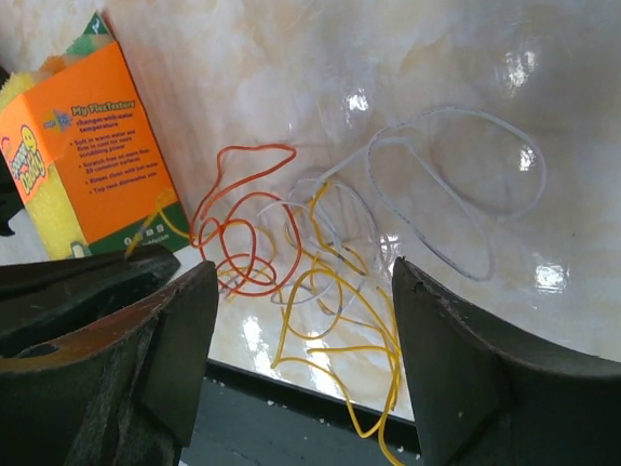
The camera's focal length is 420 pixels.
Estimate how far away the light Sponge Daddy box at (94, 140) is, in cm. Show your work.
True size ≈ 9.0 cm
Opposite edges: (12, 174), (147, 120)
Size in pixels = √((147 − 12)² + (174 − 120)²) = 145 px
Depth = focal length × true size ÷ size in pixels = 420 × 9.0 ÷ 145 = 26.1 cm
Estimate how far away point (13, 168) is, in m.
0.265
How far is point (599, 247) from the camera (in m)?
0.142
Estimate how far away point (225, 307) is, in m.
0.295
